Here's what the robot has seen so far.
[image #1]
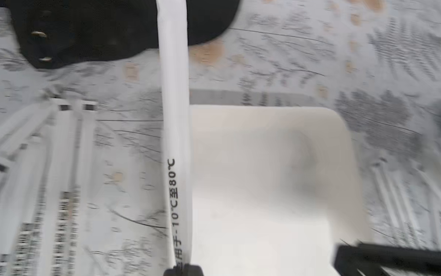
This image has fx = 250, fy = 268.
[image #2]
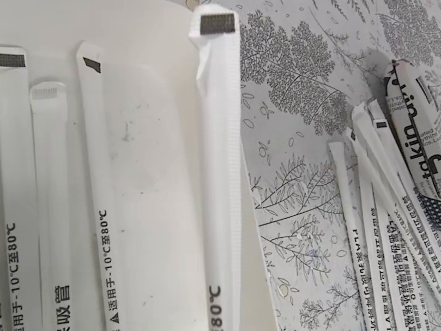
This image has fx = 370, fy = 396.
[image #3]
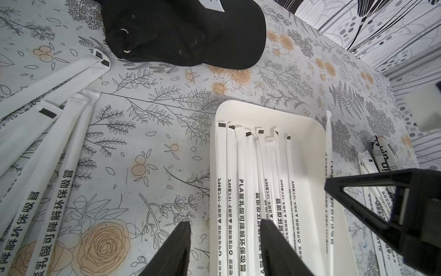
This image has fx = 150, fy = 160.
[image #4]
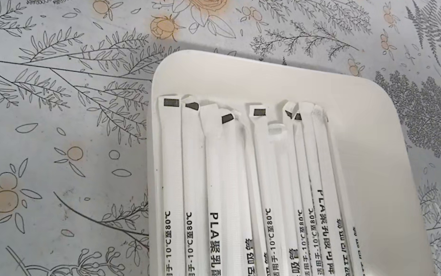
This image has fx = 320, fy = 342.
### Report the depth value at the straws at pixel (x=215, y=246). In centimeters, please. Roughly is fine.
That's 19 centimetres.

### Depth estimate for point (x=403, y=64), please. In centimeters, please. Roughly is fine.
Its depth is about 35 centimetres.

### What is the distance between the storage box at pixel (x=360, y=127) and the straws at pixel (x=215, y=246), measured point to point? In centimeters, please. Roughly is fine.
approx 15 centimetres

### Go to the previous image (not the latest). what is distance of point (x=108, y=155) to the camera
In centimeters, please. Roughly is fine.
The depth is 15 centimetres.

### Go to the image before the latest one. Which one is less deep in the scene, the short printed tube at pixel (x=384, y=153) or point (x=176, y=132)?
Point (x=176, y=132) is closest.

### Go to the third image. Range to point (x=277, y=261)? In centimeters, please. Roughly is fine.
Maybe 7 centimetres.

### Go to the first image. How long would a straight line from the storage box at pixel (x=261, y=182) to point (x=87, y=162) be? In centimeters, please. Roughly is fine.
Around 16 centimetres, point to point.

